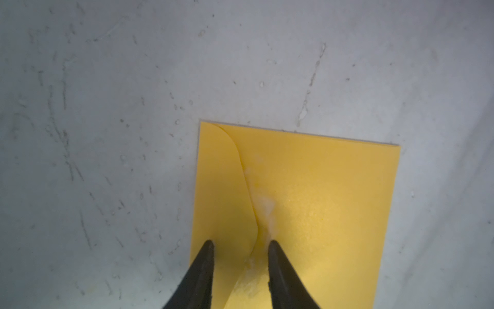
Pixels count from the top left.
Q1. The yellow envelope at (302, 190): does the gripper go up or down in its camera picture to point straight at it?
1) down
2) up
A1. 2

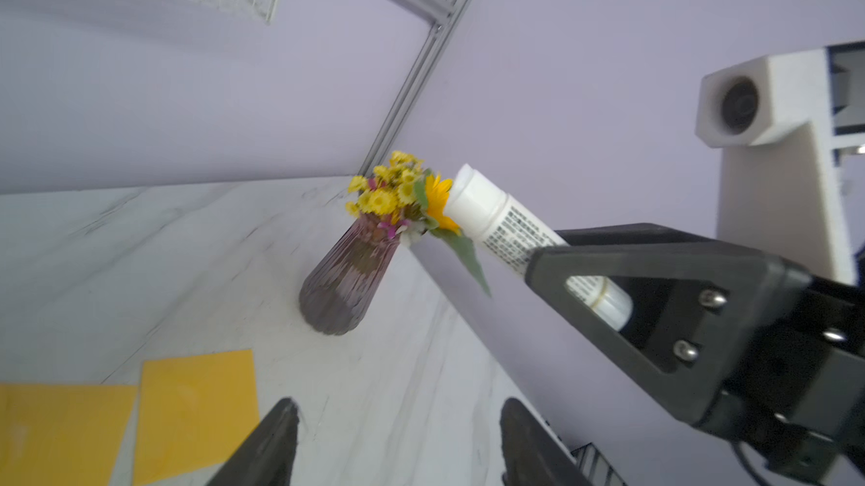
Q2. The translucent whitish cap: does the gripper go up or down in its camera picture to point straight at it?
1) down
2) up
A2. 2

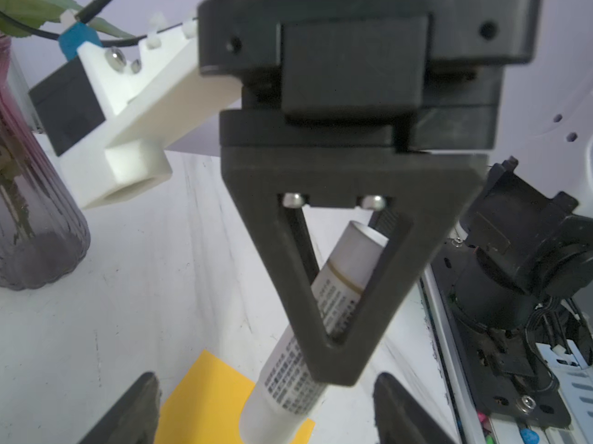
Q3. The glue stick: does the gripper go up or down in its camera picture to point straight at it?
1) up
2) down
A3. 2

